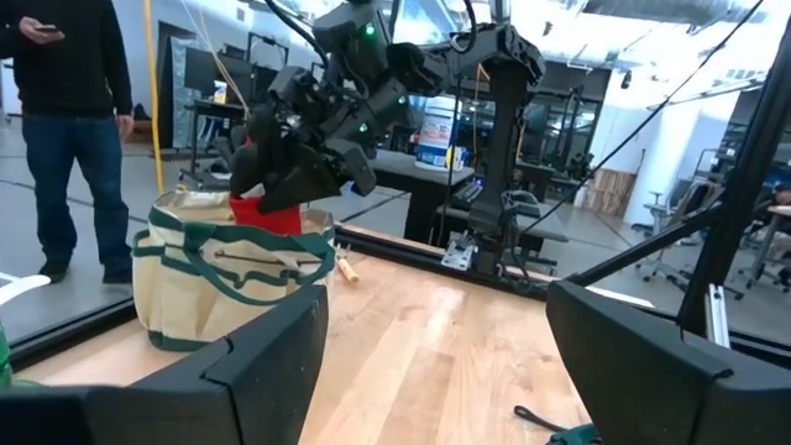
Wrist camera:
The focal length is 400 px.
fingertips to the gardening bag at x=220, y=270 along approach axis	0.23 meters.
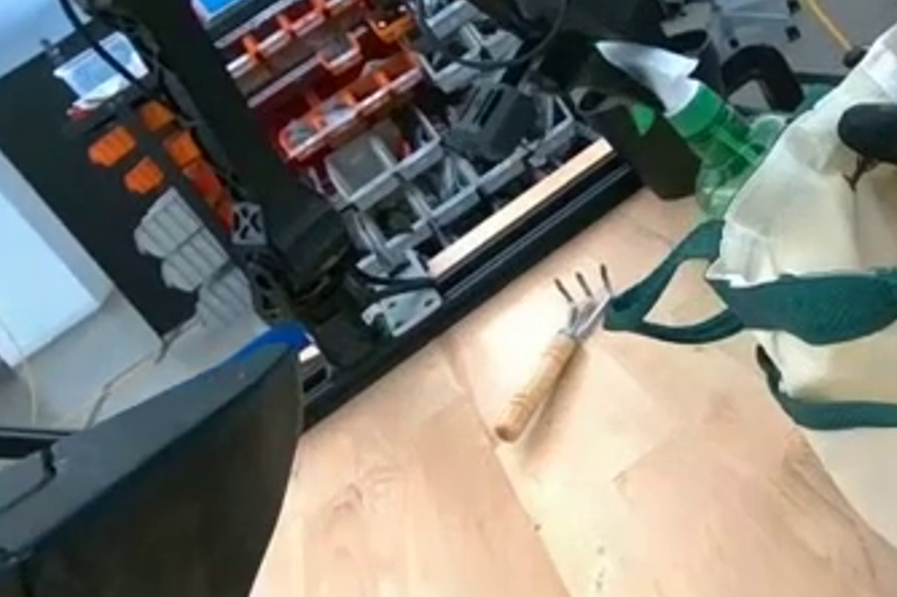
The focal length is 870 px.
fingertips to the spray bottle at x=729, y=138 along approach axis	0.39 meters.
